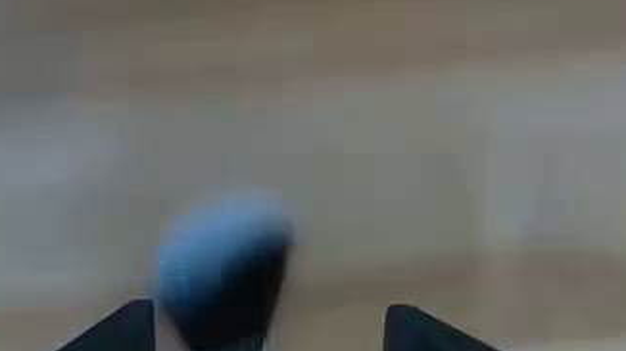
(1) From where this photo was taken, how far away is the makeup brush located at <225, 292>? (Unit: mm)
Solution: about 115 millimetres
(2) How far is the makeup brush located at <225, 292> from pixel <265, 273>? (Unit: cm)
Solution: about 0.8 centimetres
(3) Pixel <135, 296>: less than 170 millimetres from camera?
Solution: yep
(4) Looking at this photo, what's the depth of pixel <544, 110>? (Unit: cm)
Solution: about 12.2 centimetres
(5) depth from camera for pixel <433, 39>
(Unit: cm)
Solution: about 11.7 centimetres
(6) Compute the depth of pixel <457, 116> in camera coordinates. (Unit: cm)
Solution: about 11.9 centimetres
